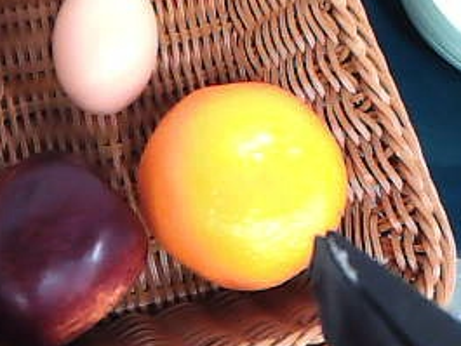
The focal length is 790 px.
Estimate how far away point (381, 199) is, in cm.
30.2
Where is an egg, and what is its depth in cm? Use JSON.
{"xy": [105, 26], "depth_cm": 31.3}
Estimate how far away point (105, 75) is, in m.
0.309
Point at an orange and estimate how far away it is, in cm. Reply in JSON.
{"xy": [240, 173], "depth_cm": 27.7}
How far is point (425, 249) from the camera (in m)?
0.286
